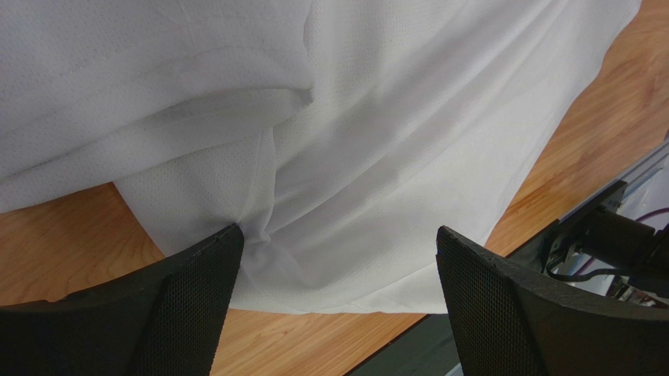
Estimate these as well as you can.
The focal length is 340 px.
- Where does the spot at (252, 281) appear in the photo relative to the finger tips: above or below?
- Below.
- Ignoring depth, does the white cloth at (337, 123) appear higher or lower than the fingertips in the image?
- Higher.
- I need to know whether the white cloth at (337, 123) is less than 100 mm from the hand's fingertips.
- Yes.
